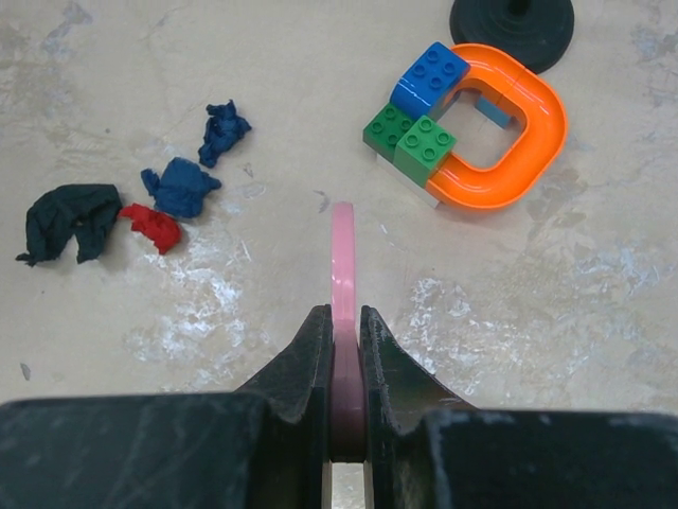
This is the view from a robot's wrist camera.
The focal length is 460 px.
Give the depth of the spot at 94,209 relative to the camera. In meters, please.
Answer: 0.377 meters
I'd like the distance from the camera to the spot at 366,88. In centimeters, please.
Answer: 40.8 centimeters
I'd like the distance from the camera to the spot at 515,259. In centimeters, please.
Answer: 36.9 centimeters
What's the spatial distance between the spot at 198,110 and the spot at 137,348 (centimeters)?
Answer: 20.8 centimeters
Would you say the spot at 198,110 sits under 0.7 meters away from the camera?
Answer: Yes
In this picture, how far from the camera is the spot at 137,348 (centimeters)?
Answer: 36.5 centimeters
